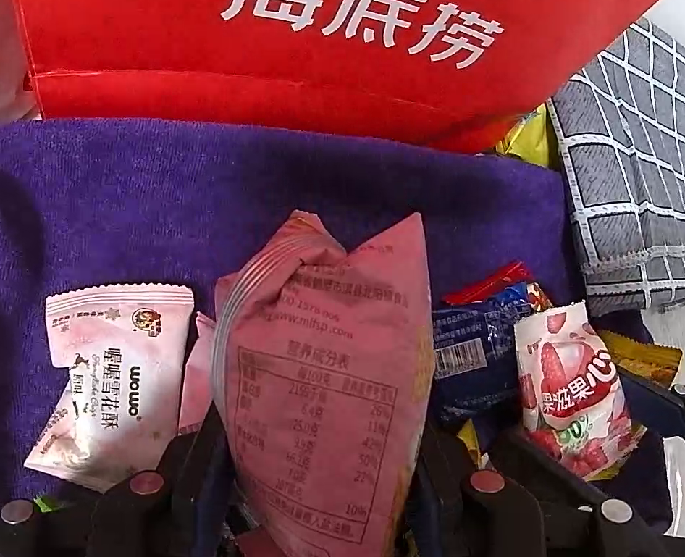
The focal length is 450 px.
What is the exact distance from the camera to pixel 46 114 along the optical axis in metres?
0.132

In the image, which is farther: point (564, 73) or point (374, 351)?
point (564, 73)

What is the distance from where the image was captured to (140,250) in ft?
0.495

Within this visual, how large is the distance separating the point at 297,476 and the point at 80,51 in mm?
140

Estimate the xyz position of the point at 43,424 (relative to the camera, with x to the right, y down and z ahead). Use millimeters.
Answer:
(-102, 50, 121)

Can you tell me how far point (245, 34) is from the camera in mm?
126

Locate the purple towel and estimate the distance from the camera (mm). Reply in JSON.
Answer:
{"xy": [177, 216], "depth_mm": 157}

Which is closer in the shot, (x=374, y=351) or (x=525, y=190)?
(x=374, y=351)

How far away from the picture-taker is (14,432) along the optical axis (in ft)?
0.363

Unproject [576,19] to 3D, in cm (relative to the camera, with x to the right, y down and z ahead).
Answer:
(9.0, -9.8, 13.1)

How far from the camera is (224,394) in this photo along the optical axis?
87mm

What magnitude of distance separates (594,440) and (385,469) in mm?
120

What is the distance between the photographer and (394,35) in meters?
0.135

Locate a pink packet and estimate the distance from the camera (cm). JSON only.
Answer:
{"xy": [323, 398], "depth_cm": 7.9}

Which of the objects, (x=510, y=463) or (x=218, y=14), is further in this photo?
(x=510, y=463)

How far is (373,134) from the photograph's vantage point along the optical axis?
186 millimetres

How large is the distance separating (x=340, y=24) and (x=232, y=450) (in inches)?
5.04

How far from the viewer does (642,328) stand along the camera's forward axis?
8.59 inches

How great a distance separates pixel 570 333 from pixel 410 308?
123mm
